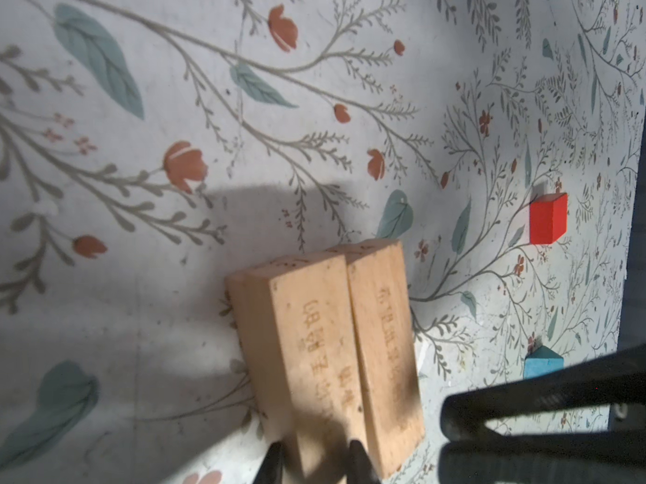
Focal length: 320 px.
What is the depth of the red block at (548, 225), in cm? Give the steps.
True size: about 3.5 cm
Endpoints: (548, 194), (548, 244)
Size in pixels = 244 - 194 = 50 px
Depth = focal length * true size / size in pixels = 320 * 3.5 / 50 = 22.4 cm
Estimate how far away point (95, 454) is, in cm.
8.1
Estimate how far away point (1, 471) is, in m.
0.070
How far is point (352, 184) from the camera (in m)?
0.126
